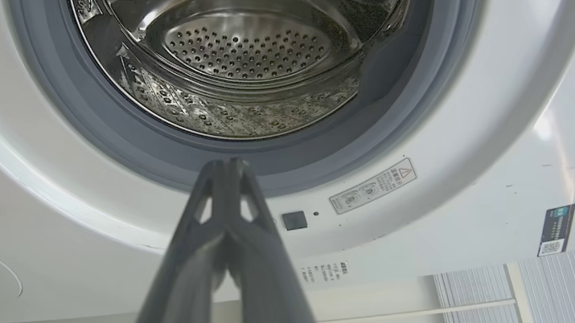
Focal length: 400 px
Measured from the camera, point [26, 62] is 30.1 cm away.
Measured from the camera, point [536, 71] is 31.3 cm away.
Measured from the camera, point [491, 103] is 32.9 cm away.
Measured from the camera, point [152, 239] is 40.5 cm away.
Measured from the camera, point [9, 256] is 41.1 cm away.
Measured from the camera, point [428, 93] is 32.2 cm away.
